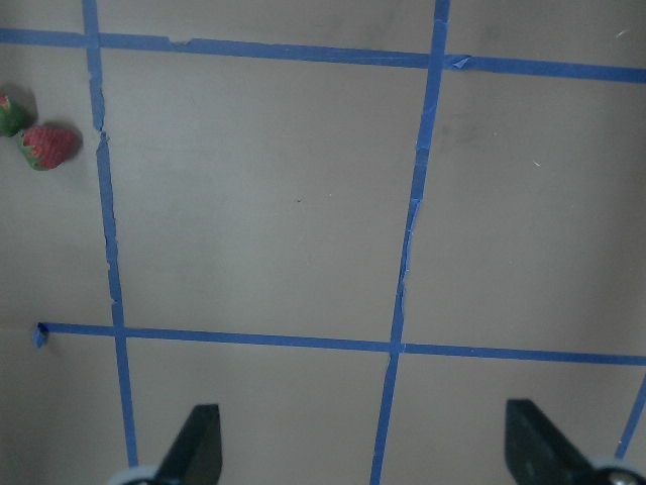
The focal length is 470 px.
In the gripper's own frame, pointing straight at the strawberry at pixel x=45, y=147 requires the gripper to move up.
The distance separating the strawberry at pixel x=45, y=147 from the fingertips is 30.2 centimetres.
